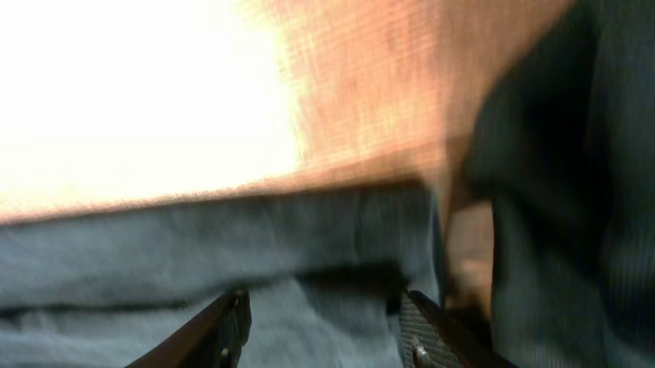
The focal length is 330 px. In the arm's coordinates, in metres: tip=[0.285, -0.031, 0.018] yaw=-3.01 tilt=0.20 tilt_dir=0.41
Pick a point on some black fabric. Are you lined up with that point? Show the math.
Black fabric: at (560, 164)
Where the gripper would land: (338, 248)
Error right in the image ≈ 0.053 m
Error up in the image ≈ 0.044 m
Image right, in the arm's axes = (cos(yaw), sin(yaw)) = (cos(-3.01), sin(-3.01)) = (-0.991, -0.131)
Image up, in the arm's axes = (-sin(yaw), cos(yaw)) = (0.131, -0.991)
Move = error right · image right + error up · image up = 0.053 · (-0.991, -0.131) + 0.044 · (0.131, -0.991) = (-0.047, -0.051) m
Goal = tip + move = (0.285, -0.031) + (-0.047, -0.051) = (0.238, -0.082) m
Distance to move = √((-0.047)² + (-0.051)²) = 0.069 m
Lined up (within 0.02 m)? 0.069 ≥ 0.02, so no
